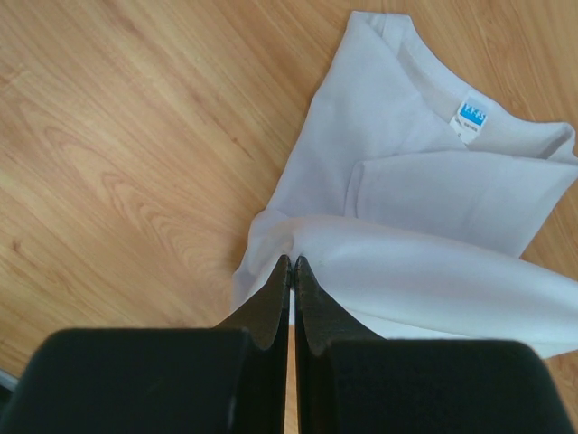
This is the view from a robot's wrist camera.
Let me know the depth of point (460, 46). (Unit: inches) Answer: Point (460, 46) sits about 10.3 in away.
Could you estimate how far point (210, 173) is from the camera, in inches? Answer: Roughly 10.0 in.
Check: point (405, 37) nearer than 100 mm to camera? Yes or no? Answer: no
